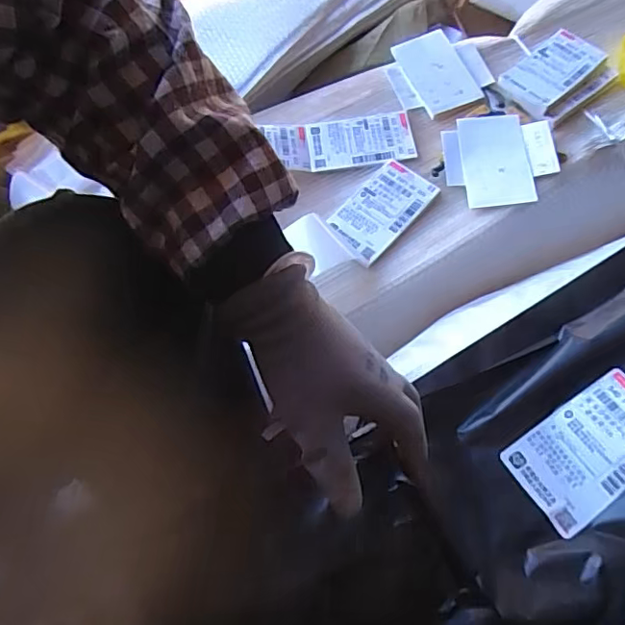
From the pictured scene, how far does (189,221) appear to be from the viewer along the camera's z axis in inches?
11.16

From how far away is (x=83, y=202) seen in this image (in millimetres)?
338

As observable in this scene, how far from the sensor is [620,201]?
63.2 cm

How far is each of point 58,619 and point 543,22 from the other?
80.7 cm

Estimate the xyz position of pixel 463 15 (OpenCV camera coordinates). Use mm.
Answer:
(273, -533, 881)

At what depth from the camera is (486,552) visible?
1.248ft

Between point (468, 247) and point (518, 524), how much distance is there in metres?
0.281

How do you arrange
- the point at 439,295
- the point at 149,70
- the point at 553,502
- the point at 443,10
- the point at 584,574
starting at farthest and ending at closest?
the point at 443,10, the point at 439,295, the point at 553,502, the point at 584,574, the point at 149,70

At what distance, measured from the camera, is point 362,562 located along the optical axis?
382 mm

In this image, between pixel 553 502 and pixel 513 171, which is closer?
pixel 553 502

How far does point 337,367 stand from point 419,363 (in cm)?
21.5

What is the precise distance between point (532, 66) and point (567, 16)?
12.9cm

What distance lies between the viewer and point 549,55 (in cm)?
63.9

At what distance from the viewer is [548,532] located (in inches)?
15.65

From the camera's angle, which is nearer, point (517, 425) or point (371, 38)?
point (517, 425)

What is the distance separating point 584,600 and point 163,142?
1.257 feet

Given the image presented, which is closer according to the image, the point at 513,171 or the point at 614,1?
the point at 513,171

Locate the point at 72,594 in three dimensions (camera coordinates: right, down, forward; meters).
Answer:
(-0.138, 0.165, 0.380)

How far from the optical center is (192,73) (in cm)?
27.1

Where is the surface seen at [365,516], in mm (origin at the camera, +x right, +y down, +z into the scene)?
(41, 137, 395)

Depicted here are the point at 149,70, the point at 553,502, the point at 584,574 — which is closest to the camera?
the point at 149,70

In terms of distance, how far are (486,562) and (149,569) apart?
0.713ft

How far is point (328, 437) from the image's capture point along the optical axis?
310 millimetres
